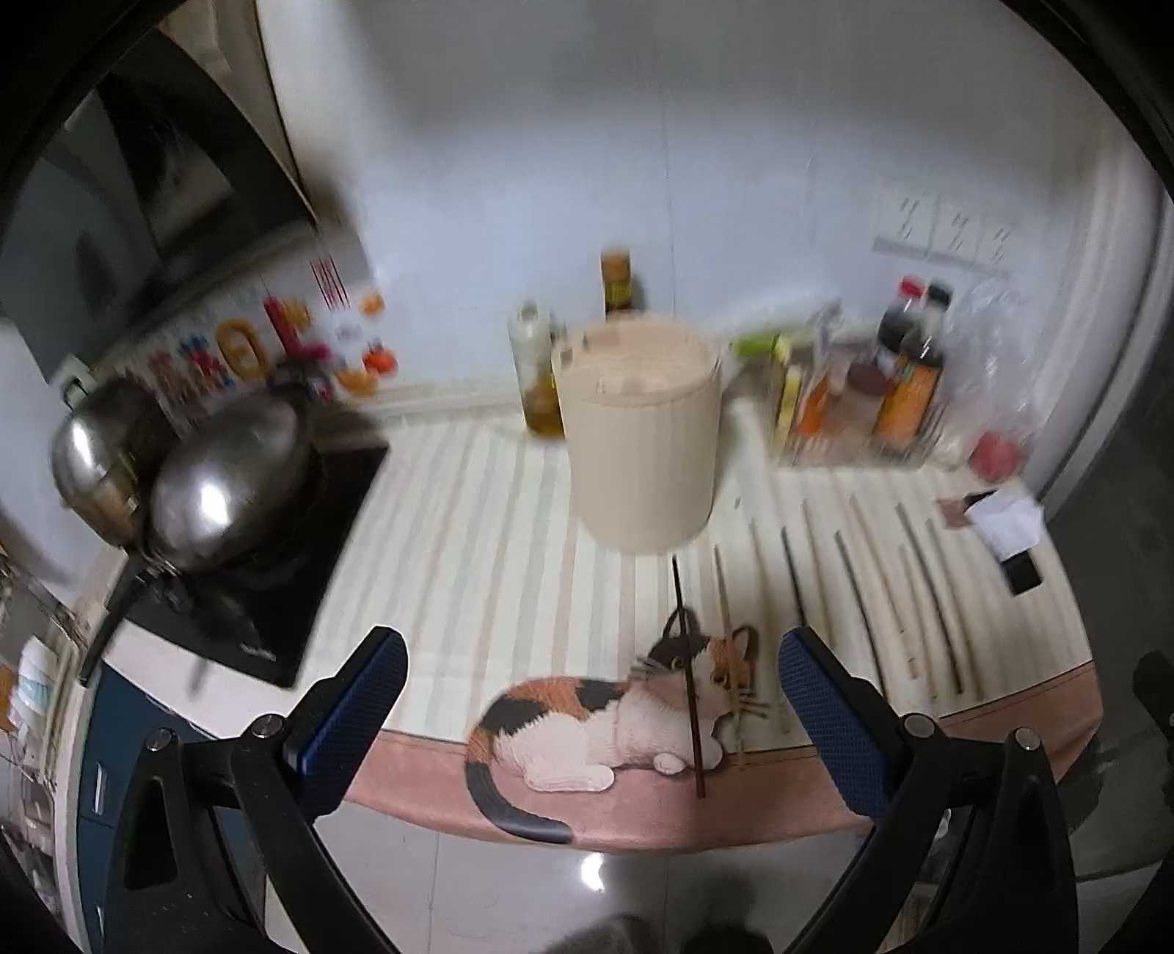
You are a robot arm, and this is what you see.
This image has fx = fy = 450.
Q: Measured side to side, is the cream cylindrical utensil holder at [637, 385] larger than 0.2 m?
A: nope
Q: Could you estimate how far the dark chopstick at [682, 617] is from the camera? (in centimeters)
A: 42
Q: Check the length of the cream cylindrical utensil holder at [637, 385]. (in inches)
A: 9
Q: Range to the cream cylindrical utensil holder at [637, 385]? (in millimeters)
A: 337
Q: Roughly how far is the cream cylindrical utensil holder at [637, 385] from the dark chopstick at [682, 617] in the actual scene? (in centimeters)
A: 22
